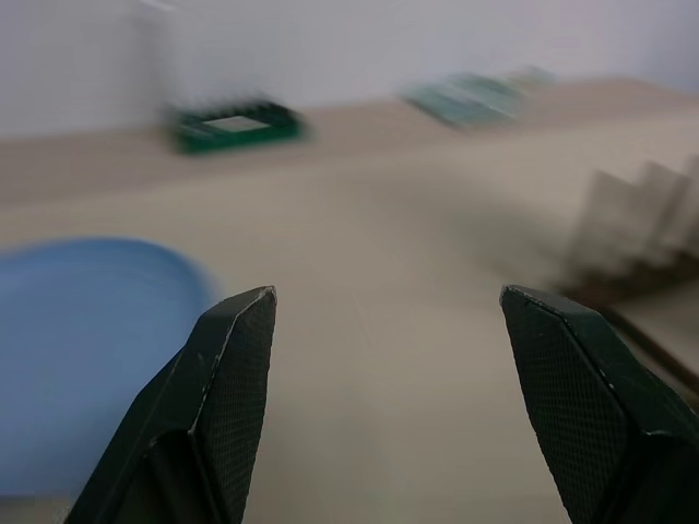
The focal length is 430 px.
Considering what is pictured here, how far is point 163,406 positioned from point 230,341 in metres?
0.015

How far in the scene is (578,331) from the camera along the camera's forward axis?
0.237ft

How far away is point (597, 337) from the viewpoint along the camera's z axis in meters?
0.071

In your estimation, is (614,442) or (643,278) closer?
(614,442)

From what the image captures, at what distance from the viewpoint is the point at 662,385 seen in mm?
62

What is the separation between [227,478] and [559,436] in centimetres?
5.6

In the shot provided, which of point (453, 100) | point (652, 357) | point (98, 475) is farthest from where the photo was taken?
point (453, 100)

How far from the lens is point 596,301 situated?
27.3 cm

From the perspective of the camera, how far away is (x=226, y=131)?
501 millimetres

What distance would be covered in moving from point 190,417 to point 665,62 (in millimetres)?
1094

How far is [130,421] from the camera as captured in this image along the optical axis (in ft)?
0.199

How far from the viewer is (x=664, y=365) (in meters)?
0.234

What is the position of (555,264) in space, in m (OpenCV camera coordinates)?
(0.148, 0.000, 0.308)

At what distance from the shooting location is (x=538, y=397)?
0.273ft

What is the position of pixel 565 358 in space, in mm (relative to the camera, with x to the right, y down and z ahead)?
(37, 16, 73)

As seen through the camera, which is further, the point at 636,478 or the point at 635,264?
the point at 635,264

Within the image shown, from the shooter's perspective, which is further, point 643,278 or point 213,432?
point 643,278

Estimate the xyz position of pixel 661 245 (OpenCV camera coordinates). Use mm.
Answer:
(236, -15, 322)

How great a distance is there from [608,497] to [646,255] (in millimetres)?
304

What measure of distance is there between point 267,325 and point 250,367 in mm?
16

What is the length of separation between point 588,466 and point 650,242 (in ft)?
1.079

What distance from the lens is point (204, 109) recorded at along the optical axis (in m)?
0.558

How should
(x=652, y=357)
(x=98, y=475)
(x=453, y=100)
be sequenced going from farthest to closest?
(x=453, y=100) > (x=652, y=357) > (x=98, y=475)
